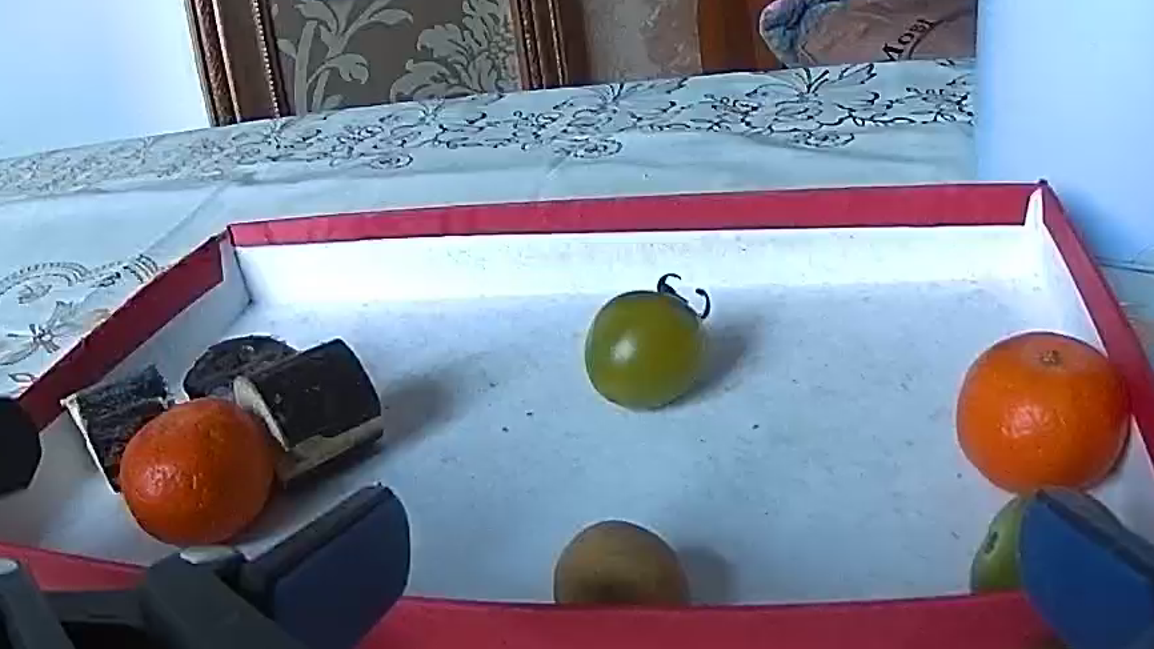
Quick one: depth of the orange at (x=1044, y=401)? [centimeters]
22.3 cm.
Quick one: depth of the green round fruit at (x=644, y=353)? [centimeters]
27.5 cm.
Quick one: depth of the red-rimmed white tray? [centimeters]
24.6 cm.
For a two-finger grasp, how wide is the green round fruit at (x=644, y=353)? [centimeters]
3.3 cm.
